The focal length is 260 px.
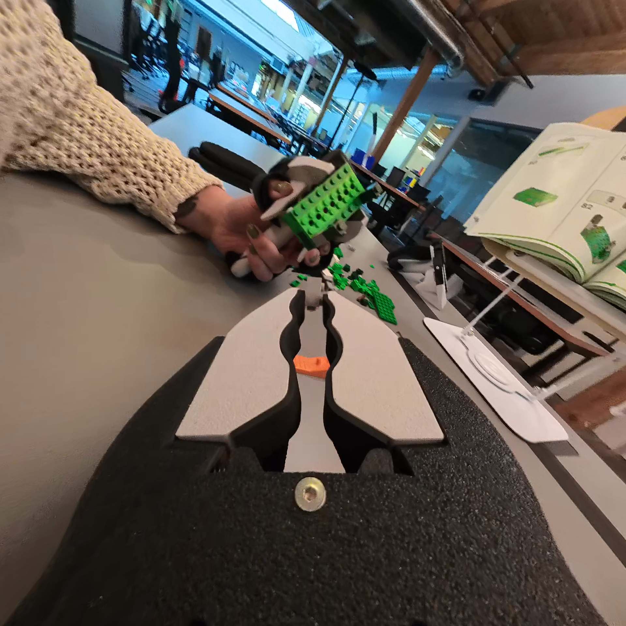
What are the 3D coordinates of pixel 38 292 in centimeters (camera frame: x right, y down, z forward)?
(-17.4, -1.3, 16.7)

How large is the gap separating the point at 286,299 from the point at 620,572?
0.38 meters

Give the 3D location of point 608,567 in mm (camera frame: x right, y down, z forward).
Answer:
(256, 221, 228)

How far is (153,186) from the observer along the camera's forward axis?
0.27 metres

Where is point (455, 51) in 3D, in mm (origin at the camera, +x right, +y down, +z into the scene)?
(2075, -3792, 3811)

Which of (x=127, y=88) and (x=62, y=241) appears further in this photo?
(x=127, y=88)

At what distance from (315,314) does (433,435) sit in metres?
0.25

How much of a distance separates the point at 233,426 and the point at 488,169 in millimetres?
5798

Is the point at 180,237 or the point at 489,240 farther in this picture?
the point at 489,240

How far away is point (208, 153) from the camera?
0.62 metres

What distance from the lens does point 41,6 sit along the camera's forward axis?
0.609 ft

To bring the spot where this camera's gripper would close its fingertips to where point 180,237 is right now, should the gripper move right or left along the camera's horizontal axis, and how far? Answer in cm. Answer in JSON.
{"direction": "left", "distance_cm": 14.9}

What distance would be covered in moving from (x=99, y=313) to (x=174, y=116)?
1.01 metres

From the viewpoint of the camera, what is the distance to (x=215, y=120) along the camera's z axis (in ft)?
4.10

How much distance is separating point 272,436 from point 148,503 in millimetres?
28

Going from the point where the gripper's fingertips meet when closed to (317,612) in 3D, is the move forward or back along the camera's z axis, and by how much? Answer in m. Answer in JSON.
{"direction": "back", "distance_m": 0.106}

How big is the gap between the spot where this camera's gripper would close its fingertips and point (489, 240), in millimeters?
393

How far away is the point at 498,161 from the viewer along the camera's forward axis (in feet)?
14.10

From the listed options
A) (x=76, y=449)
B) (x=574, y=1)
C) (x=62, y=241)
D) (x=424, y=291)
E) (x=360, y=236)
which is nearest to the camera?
(x=76, y=449)

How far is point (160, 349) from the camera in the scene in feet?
0.59

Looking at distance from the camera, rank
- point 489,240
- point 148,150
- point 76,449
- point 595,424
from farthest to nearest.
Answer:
point 595,424
point 489,240
point 148,150
point 76,449

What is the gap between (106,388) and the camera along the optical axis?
0.14 m

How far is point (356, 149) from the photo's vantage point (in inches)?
153.02

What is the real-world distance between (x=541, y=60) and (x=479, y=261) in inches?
166.61

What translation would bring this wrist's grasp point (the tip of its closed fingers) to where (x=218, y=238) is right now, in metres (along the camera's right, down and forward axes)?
(-0.103, -0.072, 0.144)

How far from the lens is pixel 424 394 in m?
0.07

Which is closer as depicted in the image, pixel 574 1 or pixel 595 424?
pixel 595 424
